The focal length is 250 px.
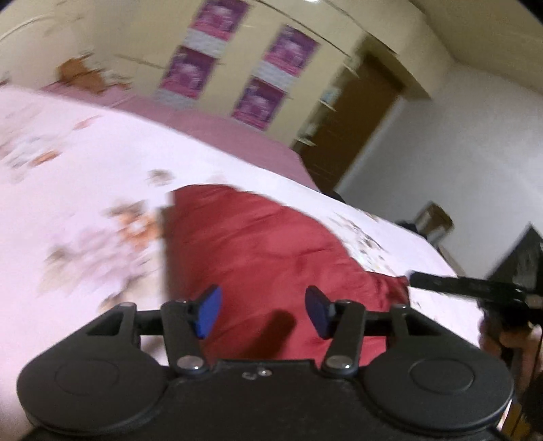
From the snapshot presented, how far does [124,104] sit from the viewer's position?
51.39 inches

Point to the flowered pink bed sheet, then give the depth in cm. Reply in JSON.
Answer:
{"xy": [68, 176], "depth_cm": 25.3}

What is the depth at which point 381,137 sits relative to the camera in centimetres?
320.4

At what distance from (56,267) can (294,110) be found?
104.21 inches

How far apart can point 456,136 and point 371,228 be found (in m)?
2.433

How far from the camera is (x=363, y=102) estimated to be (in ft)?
9.533

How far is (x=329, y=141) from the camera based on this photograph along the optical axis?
3.235 metres

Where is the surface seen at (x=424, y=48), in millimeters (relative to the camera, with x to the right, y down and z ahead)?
(1932, -2238, 2011)

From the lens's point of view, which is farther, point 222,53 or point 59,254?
point 222,53

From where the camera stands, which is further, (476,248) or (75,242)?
(476,248)

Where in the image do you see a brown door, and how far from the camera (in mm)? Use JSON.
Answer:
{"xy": [355, 118], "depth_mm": 3057}

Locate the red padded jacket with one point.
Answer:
[271, 245]

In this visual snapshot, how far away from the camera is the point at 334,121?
3.040 metres

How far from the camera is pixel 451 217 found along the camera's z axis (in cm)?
200.4

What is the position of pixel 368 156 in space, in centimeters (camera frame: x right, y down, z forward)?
(149.2, -108.4, 337.1)

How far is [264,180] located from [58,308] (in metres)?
0.496

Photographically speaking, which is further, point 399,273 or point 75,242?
point 399,273

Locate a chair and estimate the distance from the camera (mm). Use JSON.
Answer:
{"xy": [433, 221], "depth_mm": 2176}

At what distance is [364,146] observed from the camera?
337.8 centimetres

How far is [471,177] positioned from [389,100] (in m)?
1.733

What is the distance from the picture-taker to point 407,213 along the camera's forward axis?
8.436 ft
